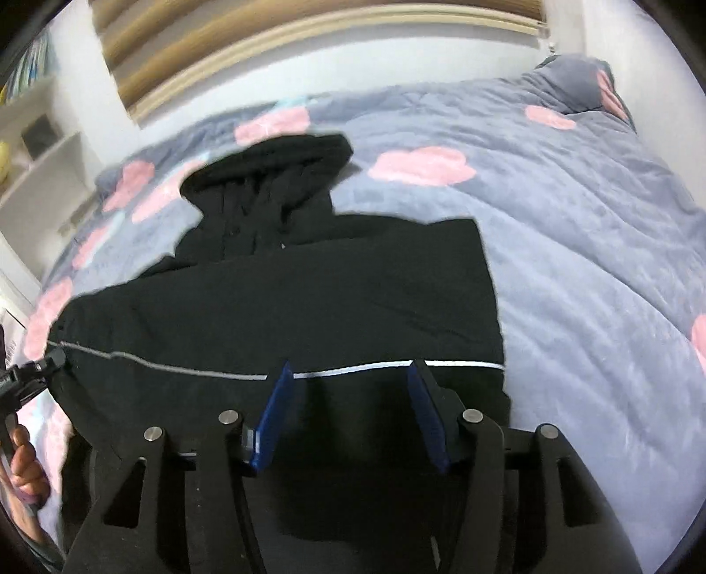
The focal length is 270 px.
Query: What is the depth value of the grey quilt at (573, 247) (cm)?
Result: 23 centimeters
Query: When you look at this picture and think about how far things are from the camera, which would you say is nearer, pixel (178, 291) or the large black hooded jacket at (335, 304)?
Result: the large black hooded jacket at (335, 304)
Query: For this image, determine the depth of pixel (479, 366). Measure in cm.
Result: 16 centimeters
Query: Camera distance of pixel (518, 116) (cm)?
Result: 42 centimeters
Query: Is pixel (503, 262) or pixel (350, 202) the nearer one?
Result: pixel (503, 262)
